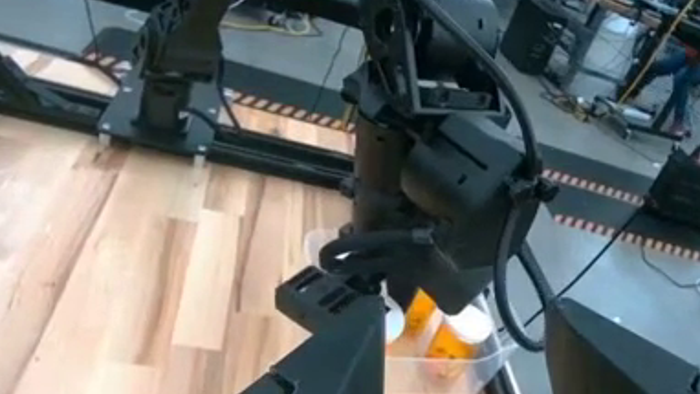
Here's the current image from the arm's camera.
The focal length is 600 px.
What's the left/right, up/down, in/out move that gets the jaws onto the round white cap @ (477, 325)? (in cm) right: 4.4, down: 22.9 and forward: 38.3
